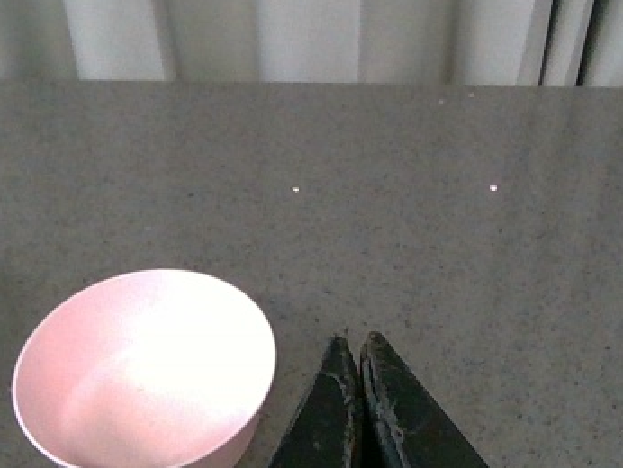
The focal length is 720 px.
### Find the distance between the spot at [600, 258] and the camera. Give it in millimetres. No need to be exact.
472 millimeters.

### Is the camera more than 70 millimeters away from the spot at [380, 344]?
Yes.

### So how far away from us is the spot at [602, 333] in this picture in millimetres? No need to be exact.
418 millimeters.

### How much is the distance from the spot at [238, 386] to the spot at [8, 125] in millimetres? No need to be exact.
370 millimeters.

